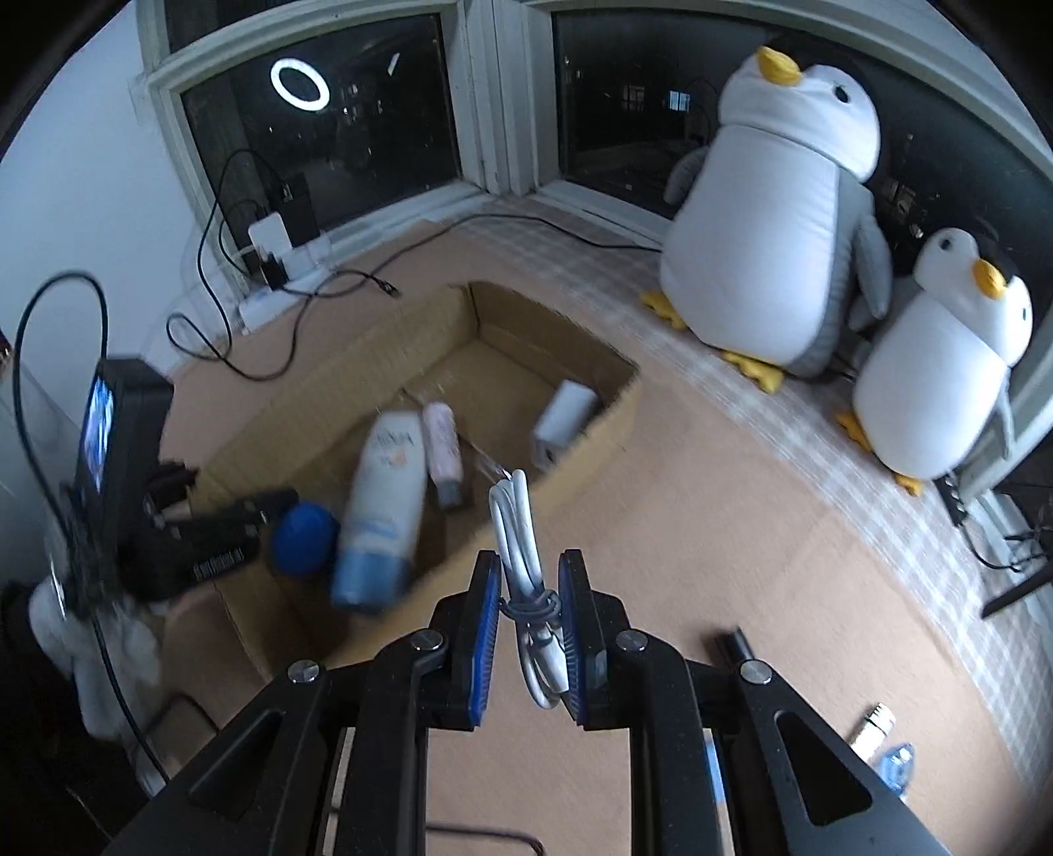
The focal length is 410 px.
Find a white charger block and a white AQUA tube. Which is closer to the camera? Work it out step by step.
White charger block: pixel (576, 402), depth ≈ 24.2 cm
White AQUA tube: pixel (382, 518), depth ≈ 21.4 cm
Compare the depths: 21.4 < 24.2
Closer: white AQUA tube
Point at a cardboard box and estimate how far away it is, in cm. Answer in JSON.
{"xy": [480, 349], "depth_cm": 32.6}
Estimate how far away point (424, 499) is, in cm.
25.3
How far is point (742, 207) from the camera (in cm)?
22.4
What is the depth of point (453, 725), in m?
0.062
